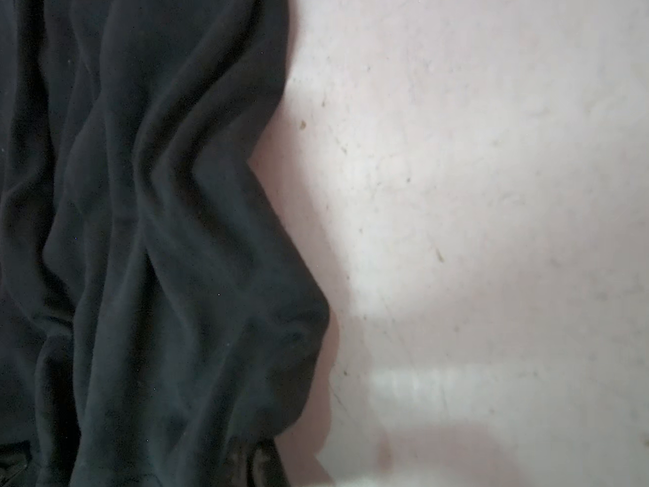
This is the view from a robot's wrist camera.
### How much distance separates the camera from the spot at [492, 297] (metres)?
0.098 m.

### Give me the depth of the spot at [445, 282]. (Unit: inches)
4.0 in.

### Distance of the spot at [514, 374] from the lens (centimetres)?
9.7 cm.

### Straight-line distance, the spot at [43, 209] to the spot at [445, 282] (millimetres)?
191 mm.

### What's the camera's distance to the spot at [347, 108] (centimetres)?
10.7 cm.

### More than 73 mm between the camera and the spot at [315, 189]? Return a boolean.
True

